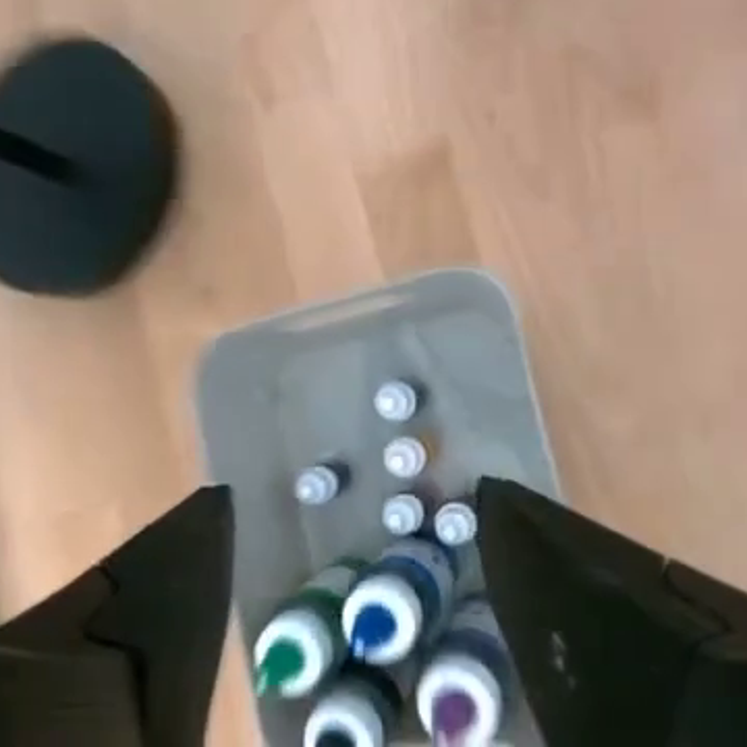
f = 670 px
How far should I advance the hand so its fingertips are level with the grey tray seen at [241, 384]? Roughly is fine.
Approx. 8 inches.
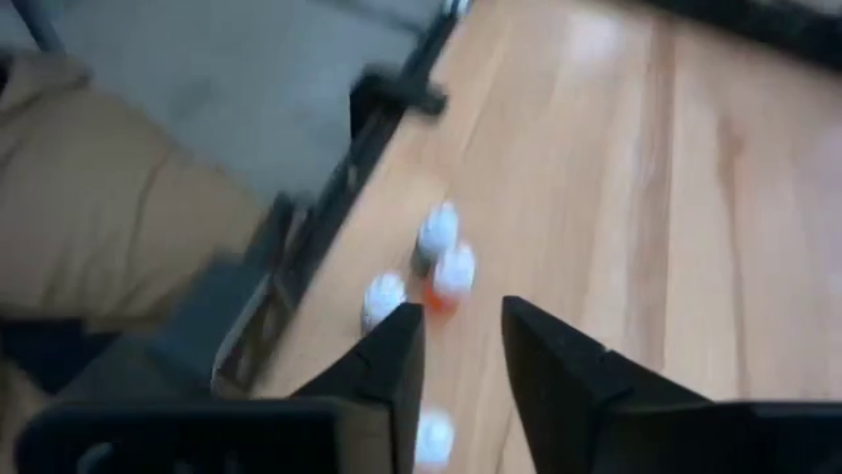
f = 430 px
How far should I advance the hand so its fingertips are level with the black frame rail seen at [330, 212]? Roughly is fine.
Approx. 5 inches.
